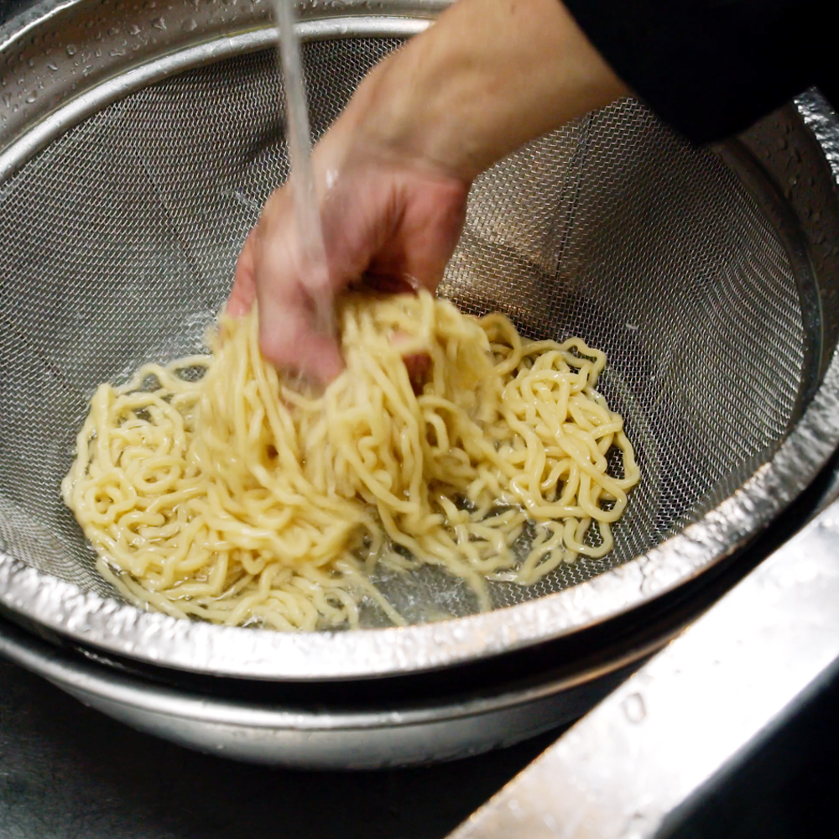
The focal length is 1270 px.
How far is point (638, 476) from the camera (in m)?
0.590
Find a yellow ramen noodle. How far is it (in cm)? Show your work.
Position in the image: (347, 469)
Opposite edges: (66, 502), (620, 431)
Span in pixels = √((620 - 66)² + (502 - 431)²) = 559 px
Physical span ≈ 25.0 cm
Distance = focal length · physical span / span in pixels = 1270 · 25.0 / 559 = 56.8 cm
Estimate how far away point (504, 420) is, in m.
0.605
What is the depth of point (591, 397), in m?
0.624
